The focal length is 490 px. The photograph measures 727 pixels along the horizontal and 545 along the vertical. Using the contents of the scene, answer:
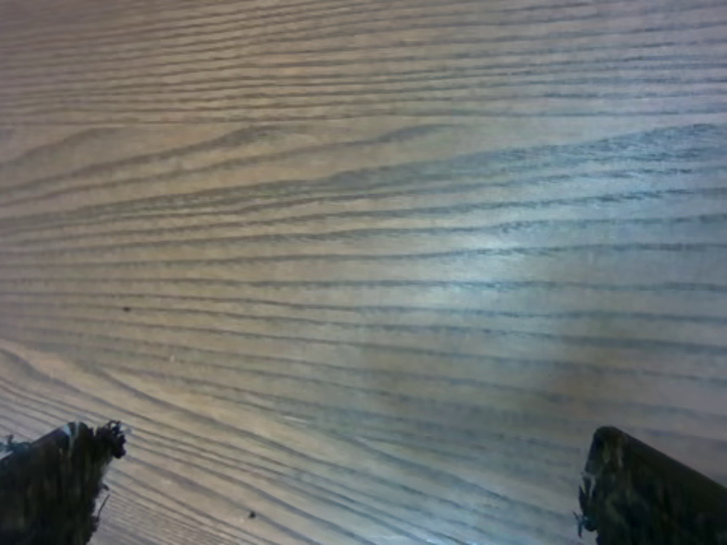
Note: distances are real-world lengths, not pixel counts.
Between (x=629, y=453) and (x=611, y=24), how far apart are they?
0.453ft

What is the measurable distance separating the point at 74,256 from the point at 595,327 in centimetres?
24.3

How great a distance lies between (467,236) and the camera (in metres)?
0.17

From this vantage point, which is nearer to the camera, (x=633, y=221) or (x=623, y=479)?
(x=623, y=479)

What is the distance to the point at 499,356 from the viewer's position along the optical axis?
16.9cm

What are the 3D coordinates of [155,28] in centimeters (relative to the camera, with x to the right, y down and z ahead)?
(-10.1, -11.9, 23.3)

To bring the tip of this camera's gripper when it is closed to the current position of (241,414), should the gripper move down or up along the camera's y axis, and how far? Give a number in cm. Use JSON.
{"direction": "down", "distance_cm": 2.6}

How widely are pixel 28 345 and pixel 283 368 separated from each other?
0.16 meters

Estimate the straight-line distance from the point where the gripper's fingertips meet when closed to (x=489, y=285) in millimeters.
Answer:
94

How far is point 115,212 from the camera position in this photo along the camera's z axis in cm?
23.9

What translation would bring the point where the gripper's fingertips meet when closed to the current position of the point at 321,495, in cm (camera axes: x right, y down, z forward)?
(-1.4, 5.3, 9.8)

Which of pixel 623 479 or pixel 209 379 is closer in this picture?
pixel 623 479

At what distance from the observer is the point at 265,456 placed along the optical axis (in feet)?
0.67

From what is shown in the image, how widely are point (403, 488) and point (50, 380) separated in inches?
7.67

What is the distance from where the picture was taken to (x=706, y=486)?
70 millimetres

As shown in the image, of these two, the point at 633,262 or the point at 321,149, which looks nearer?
the point at 633,262

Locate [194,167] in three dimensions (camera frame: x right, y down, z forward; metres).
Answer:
(-0.077, -0.048, 0.221)

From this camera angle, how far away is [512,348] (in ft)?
0.55

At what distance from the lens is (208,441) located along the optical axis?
0.702ft

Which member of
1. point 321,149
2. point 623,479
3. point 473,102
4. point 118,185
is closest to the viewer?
point 623,479

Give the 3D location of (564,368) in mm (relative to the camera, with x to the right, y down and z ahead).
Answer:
(65, 31, 162)

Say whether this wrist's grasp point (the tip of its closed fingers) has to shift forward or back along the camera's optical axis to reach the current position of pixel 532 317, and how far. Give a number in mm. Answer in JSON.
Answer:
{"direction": "forward", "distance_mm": 71}

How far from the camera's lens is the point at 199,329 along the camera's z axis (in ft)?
0.71

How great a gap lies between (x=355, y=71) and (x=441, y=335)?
0.11 m

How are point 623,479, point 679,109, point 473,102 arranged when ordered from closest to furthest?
point 623,479 < point 679,109 < point 473,102

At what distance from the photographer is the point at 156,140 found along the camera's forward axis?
0.23m

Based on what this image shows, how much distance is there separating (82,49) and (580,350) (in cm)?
27.7
